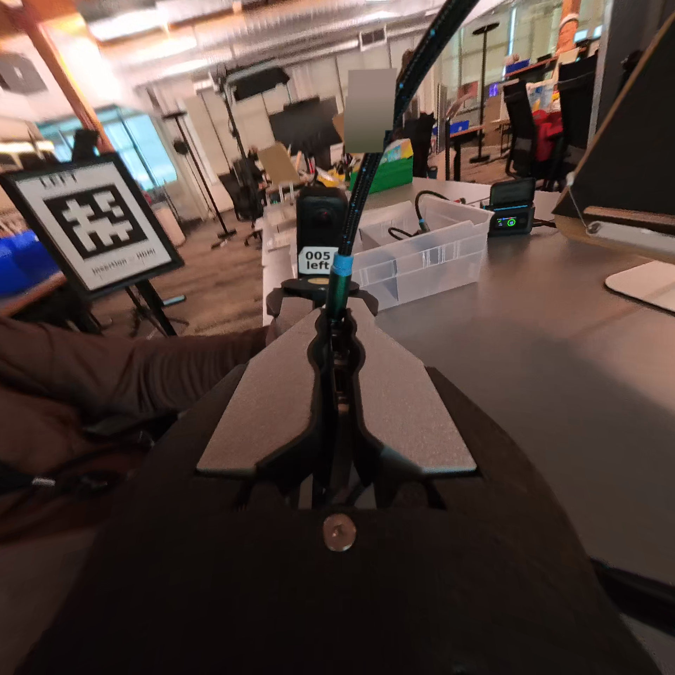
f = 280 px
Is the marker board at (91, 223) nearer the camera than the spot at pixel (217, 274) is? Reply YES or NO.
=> YES.
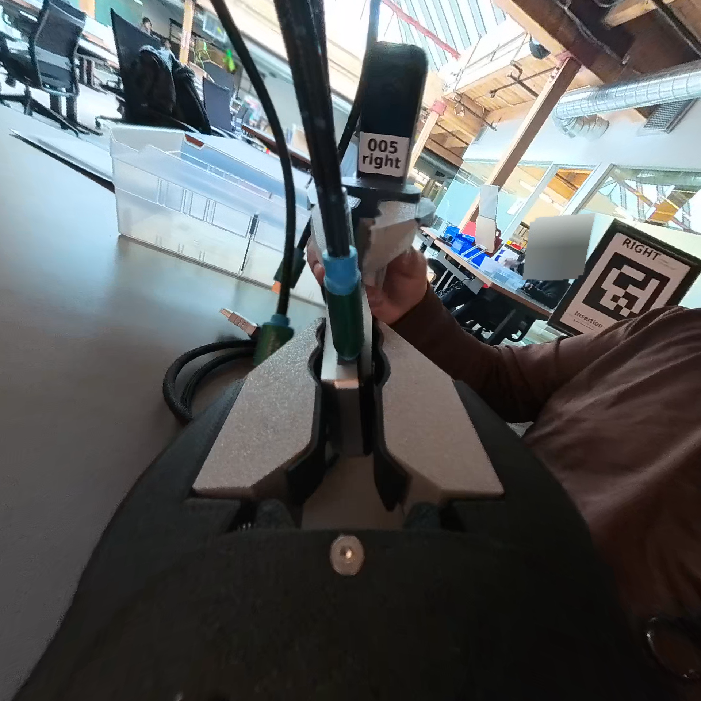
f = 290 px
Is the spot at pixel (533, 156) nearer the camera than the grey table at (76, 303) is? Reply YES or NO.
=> NO.
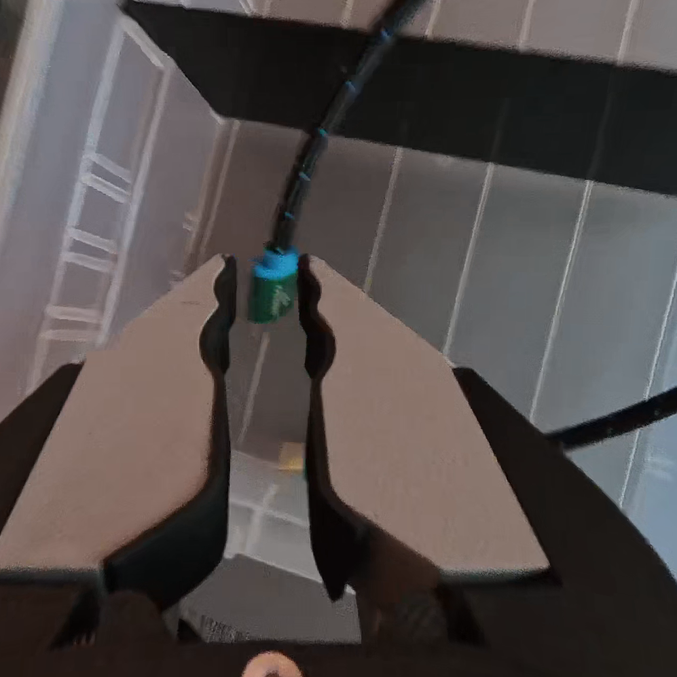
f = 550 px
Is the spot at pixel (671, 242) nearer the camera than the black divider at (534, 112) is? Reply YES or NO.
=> NO.
